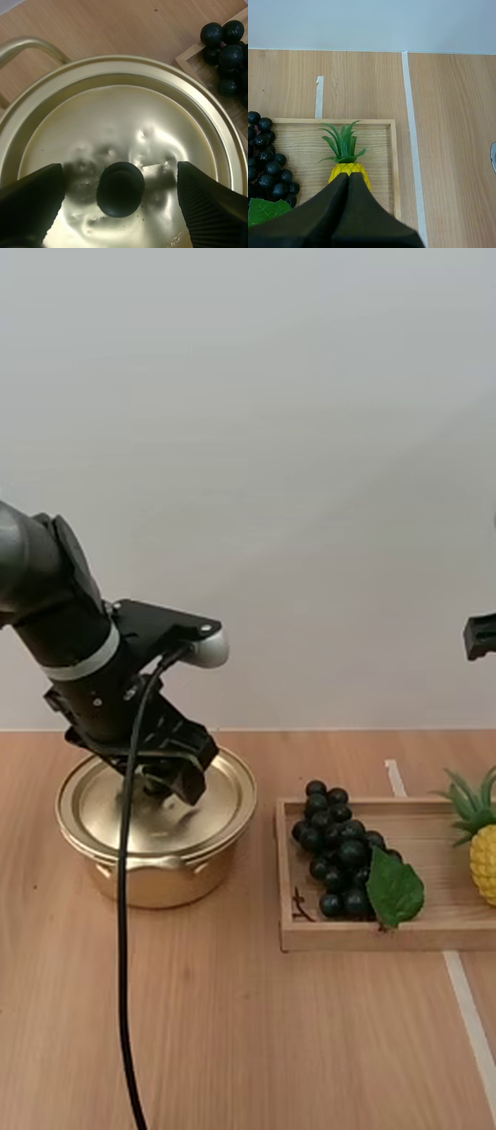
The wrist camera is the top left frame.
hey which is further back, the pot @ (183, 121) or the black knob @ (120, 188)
The pot is the more distant one.
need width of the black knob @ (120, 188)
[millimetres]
23 millimetres
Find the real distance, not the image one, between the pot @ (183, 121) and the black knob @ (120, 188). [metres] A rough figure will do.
Close to 0.07 metres.
